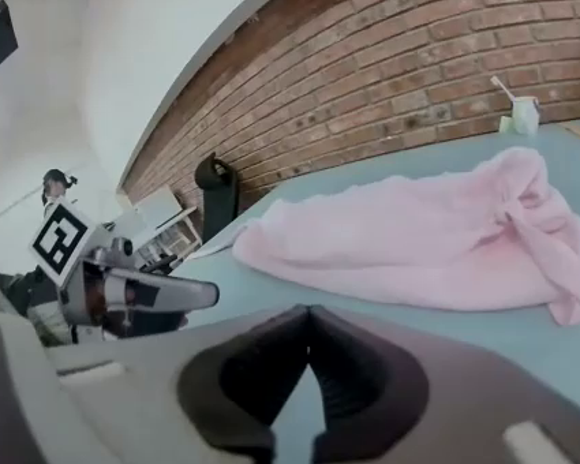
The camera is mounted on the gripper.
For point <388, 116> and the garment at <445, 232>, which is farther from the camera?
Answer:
point <388, 116>
